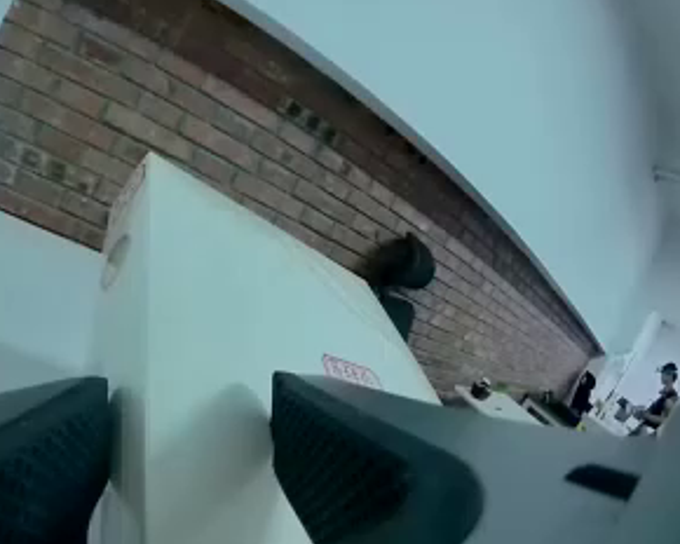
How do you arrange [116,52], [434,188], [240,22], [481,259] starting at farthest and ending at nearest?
[481,259]
[434,188]
[240,22]
[116,52]

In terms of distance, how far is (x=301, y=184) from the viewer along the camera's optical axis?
1.057 meters

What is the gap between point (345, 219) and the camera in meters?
1.217

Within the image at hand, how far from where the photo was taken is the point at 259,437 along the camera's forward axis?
0.107m

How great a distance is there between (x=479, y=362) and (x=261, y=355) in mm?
2485

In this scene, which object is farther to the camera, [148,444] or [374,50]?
[374,50]

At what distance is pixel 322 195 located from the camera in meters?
1.121

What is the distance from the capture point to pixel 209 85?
77.1 cm

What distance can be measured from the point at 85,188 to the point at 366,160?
87.0 centimetres

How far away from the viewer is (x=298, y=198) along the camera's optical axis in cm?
107.3

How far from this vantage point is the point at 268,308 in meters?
0.137

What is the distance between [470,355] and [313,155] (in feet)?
5.540

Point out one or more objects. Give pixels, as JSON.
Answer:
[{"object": "board", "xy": [205, 303]}]

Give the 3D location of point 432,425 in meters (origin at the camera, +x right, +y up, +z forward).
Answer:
(0.020, -0.031, 0.075)

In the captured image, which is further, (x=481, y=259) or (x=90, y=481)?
(x=481, y=259)

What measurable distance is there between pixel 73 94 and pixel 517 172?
5.075 feet

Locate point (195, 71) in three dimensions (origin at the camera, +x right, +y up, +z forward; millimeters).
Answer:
(-328, 499, 734)

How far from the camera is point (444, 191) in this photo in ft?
4.792
